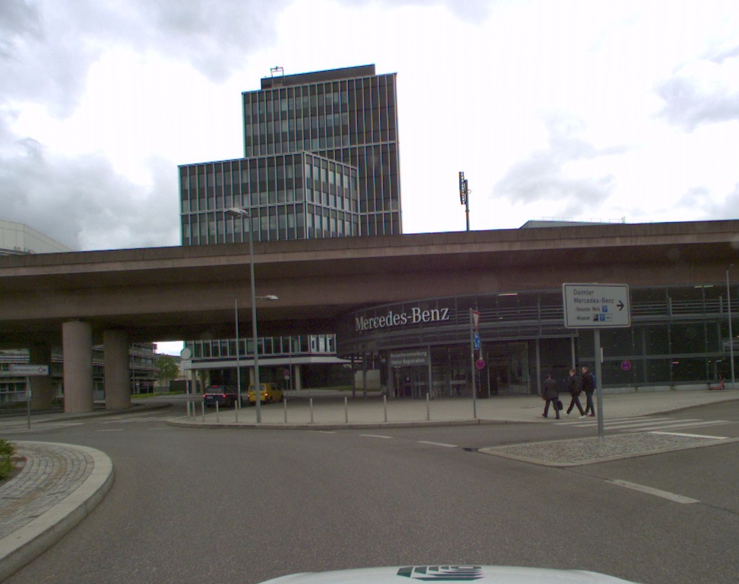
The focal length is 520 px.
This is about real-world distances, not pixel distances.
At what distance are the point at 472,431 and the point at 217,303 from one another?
32641 millimetres

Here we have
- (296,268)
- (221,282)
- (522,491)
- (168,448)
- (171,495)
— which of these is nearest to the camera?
(522,491)

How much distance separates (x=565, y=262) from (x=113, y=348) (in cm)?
4008

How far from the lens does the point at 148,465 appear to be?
10.3m

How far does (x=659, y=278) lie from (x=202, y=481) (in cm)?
3931

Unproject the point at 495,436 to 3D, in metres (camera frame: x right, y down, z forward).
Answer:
(3.30, 3.68, 12.76)

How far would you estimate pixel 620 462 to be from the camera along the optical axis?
8.04 metres

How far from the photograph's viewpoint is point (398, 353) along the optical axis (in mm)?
39411

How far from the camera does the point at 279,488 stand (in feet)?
24.2

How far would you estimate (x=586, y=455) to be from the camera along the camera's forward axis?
8736 millimetres

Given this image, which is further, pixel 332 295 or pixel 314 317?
pixel 314 317

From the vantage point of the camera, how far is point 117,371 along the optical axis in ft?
162

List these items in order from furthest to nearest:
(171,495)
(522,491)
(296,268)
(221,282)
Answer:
(221,282)
(296,268)
(171,495)
(522,491)

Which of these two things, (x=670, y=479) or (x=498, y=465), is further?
(x=498, y=465)

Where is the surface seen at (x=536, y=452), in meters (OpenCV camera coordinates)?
(3.36, 3.14, 9.65)

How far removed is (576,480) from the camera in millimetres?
6729

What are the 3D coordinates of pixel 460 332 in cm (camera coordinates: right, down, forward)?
(645, 280, 3528)

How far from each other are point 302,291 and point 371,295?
5547mm

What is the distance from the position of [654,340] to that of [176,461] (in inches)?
1248

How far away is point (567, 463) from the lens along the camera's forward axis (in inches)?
321

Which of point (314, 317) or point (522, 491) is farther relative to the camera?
point (314, 317)

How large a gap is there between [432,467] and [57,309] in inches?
1778

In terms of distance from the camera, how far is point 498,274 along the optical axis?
4002 cm
